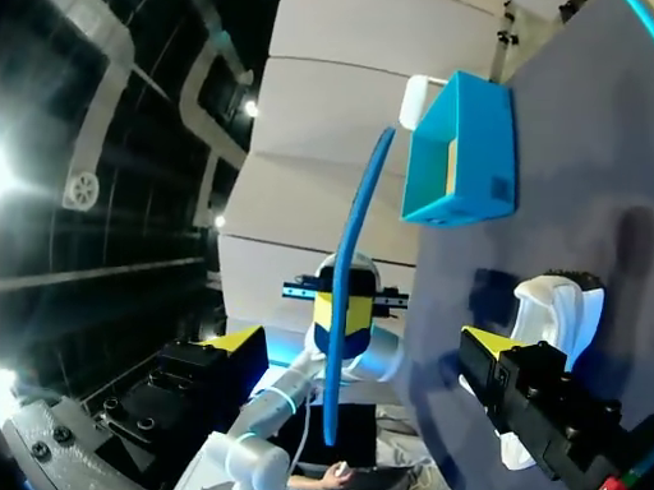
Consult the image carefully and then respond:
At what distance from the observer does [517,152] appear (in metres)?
0.416

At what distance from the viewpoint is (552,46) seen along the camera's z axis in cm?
25.9

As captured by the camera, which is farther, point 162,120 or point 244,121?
point 244,121

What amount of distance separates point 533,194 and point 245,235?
167.1 centimetres

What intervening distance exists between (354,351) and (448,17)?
7.679ft

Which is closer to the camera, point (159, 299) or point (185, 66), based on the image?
point (185, 66)

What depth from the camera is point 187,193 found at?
510.5 centimetres

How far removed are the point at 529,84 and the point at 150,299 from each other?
6.214 m

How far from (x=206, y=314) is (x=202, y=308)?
24.6 centimetres

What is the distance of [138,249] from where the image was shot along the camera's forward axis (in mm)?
4210

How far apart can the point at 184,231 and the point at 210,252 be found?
40.86 inches

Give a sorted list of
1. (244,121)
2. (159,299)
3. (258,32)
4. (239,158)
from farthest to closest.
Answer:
1. (239,158)
2. (244,121)
3. (159,299)
4. (258,32)

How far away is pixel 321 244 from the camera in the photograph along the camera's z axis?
1.770 m

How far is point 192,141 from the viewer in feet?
15.284

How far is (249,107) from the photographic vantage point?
5238 mm

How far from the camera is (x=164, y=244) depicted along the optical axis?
16.002 ft

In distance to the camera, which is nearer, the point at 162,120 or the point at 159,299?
the point at 162,120

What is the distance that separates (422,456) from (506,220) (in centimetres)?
104.4

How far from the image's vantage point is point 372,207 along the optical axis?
186.2cm

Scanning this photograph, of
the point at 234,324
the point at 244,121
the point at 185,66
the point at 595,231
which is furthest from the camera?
the point at 244,121

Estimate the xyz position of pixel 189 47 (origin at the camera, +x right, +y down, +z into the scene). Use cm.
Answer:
(-254.2, -331.0, 327.7)

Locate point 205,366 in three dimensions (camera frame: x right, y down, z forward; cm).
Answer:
(-3.8, 3.7, 7.1)

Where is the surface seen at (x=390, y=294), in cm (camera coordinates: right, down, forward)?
(6.8, 5.4, 28.4)
